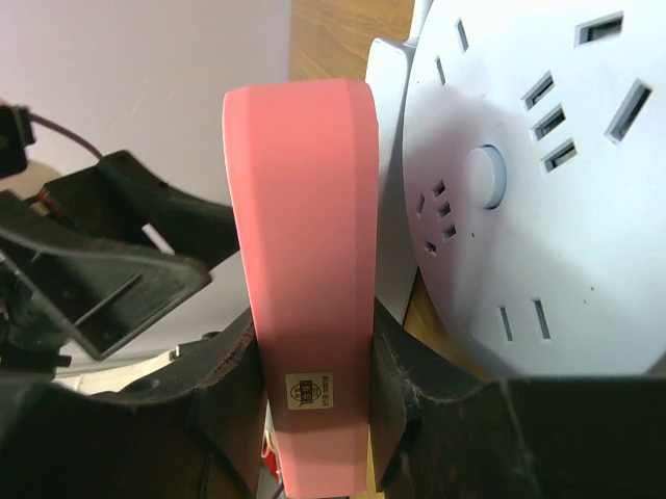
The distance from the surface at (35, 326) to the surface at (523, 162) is 29.6 centimeters.
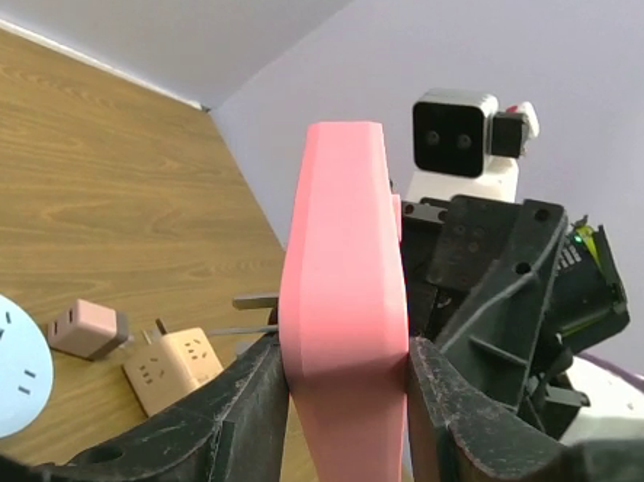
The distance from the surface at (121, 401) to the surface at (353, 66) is 65.2 centimeters.
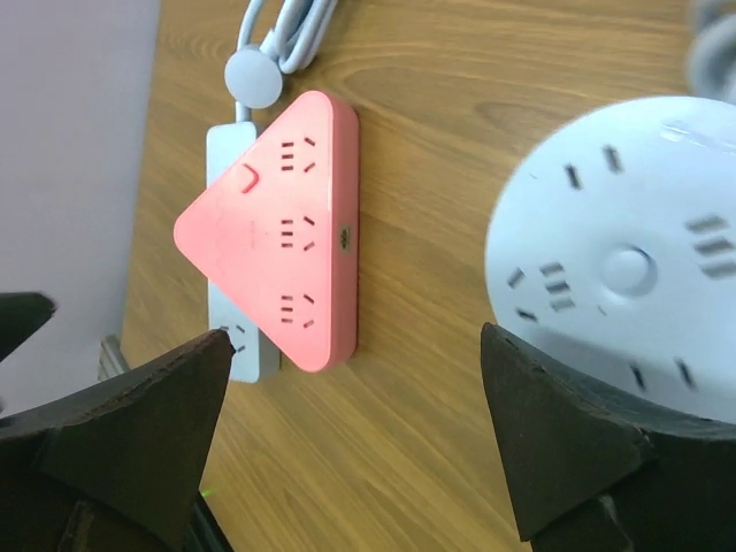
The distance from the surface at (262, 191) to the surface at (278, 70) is 8.1 centimeters.
